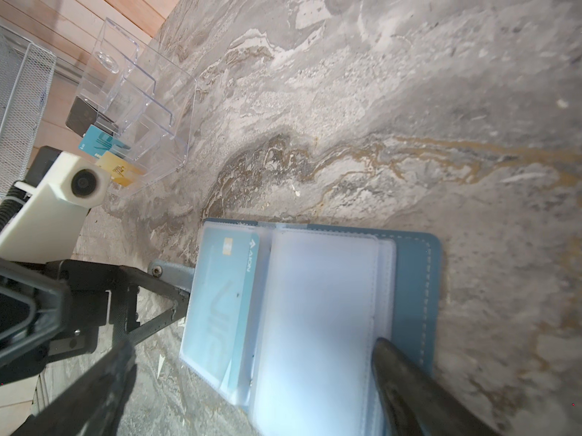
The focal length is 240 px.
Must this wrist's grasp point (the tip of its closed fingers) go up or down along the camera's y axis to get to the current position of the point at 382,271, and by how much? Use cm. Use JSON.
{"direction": "up", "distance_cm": 2.9}

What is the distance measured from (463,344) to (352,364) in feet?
0.12

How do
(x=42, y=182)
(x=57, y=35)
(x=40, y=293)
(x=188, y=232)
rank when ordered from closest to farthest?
(x=40, y=293), (x=42, y=182), (x=188, y=232), (x=57, y=35)

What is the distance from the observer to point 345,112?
0.14 meters

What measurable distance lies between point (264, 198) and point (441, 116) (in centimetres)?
10.2

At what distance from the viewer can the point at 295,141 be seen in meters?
0.16

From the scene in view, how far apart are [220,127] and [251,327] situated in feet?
0.55

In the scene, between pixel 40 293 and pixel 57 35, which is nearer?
pixel 40 293

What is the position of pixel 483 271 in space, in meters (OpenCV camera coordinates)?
(0.065, 0.017, 0.097)

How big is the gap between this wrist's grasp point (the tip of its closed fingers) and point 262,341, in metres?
0.04

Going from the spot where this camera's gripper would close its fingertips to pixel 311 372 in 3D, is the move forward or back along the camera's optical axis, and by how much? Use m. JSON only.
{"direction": "forward", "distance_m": 0.018}

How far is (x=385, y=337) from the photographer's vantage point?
100mm

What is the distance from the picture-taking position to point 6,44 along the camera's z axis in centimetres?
43.4

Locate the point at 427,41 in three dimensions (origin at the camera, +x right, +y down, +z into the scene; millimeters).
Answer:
(62, -77, 124)

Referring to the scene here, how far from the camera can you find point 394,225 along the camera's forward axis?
0.382 feet

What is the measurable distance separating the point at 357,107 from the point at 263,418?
159 mm

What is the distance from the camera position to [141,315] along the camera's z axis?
0.25 meters

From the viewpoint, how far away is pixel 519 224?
3.72 inches

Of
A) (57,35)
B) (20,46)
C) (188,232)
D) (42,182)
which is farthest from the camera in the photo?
(57,35)

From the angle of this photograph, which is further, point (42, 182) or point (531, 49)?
point (42, 182)

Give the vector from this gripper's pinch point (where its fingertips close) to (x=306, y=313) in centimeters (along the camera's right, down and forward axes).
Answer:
(2.3, -0.7, 2.4)

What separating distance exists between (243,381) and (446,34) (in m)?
0.19

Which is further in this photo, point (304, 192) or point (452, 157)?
point (304, 192)

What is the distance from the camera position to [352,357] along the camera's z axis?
10.3 cm

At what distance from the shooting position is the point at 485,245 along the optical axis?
0.322 ft

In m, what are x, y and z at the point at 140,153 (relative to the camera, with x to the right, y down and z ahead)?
(-0.191, -0.076, 0.281)

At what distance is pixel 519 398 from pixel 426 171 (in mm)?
75
